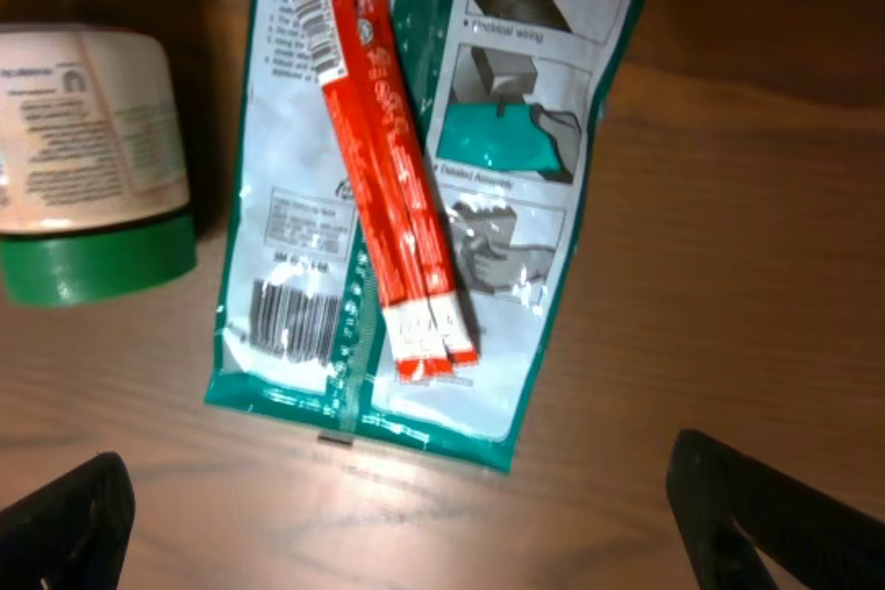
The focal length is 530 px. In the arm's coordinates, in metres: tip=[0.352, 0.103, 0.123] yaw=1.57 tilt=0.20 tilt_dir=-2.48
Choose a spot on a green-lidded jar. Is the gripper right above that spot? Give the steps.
Green-lidded jar: pixel (59, 89)
Where the gripper would land: (422, 306)
Offset right in the image ≈ -0.104 m
Offset up in the image ≈ 0.075 m
Image right, in the arm's axes = (cos(yaw), sin(yaw)) = (cos(1.57), sin(1.57)) = (0.001, 1.000)
Image up, in the arm's axes = (-sin(yaw), cos(yaw)) = (-1.000, 0.001)
Move = offset right × image right + offset up × image up = -0.104 × (0.001, 1.000) + 0.075 × (-1.000, 0.001) = (-0.075, -0.104) m
New position = tip + move = (0.352, 0.103) + (-0.075, -0.104) = (0.277, -0.001) m
Distance to move = √((-0.075)² + (-0.104)²) = 0.128 m
Lined up (within 0.02 m)? 0.128 ≥ 0.02, so no
